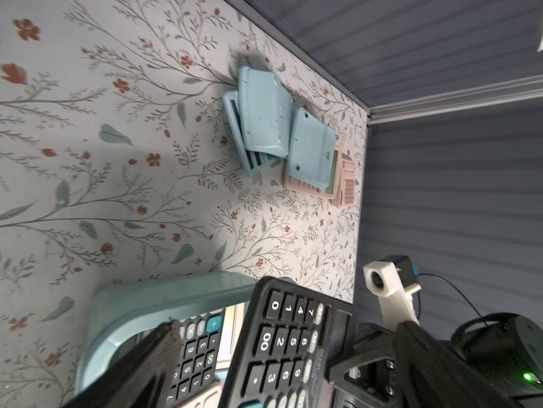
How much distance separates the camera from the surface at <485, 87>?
535 millimetres
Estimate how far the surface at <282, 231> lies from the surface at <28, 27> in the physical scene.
399 millimetres
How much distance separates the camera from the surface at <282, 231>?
466 millimetres
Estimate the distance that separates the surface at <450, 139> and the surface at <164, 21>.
705 millimetres
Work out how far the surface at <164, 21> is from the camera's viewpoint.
290 millimetres
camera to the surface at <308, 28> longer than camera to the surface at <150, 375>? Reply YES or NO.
YES
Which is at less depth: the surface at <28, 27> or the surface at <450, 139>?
the surface at <28, 27>
